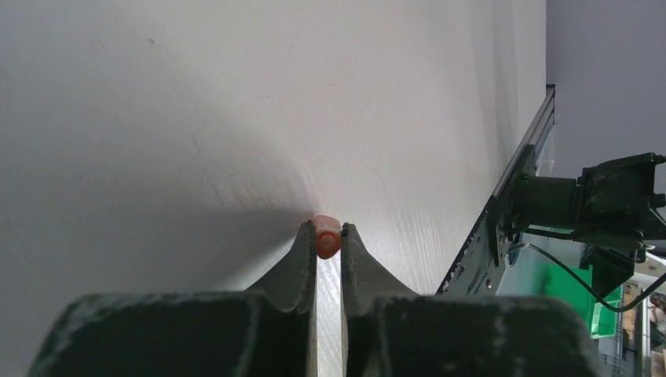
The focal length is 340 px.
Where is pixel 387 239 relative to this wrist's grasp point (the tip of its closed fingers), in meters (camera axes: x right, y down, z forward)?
(0.035, 0.014, 0.062)

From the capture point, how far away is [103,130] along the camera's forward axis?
9.1 cm

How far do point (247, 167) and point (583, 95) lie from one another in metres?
0.693

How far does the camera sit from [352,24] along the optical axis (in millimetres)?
167

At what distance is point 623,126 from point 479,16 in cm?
48.3

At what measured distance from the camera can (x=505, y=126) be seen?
0.398 m

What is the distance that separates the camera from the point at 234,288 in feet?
0.422

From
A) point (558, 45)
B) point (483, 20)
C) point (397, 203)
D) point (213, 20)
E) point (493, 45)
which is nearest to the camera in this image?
point (213, 20)

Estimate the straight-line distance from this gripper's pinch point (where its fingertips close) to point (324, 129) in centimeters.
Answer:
4.7

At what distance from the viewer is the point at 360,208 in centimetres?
18.7

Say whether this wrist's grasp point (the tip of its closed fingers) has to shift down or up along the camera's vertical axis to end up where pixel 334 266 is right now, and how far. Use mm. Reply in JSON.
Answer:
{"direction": "down", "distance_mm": 22}

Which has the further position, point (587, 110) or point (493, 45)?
point (587, 110)

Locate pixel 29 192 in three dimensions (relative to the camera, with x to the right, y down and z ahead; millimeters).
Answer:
(-74, 1, 81)

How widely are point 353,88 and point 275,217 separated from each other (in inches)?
3.10

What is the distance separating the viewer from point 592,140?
63.2 centimetres

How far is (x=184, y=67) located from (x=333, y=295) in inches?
4.92

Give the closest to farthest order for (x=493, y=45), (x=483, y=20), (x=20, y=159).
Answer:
(x=20, y=159), (x=483, y=20), (x=493, y=45)

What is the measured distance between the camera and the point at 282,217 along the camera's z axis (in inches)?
5.66

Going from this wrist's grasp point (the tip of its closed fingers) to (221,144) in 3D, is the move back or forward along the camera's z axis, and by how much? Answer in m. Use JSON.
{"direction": "back", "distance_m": 0.031}

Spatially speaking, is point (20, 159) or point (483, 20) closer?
point (20, 159)

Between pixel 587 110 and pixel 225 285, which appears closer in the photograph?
pixel 225 285

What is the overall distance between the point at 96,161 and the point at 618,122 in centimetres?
76.8

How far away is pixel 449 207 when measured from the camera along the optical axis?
28.6 centimetres

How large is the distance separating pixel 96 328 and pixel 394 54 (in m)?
0.199

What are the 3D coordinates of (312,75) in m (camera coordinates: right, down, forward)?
(-0.010, -0.051, 0.150)

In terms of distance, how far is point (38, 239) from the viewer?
0.272 feet

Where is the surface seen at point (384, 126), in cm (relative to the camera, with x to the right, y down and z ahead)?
(2.9, -3.7, 19.8)
